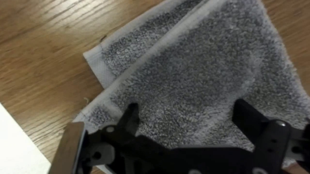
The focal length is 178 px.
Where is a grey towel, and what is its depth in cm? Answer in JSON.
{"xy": [194, 72], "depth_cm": 14.9}
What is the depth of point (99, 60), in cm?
14.6
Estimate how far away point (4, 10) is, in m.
0.133
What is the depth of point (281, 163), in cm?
7.5
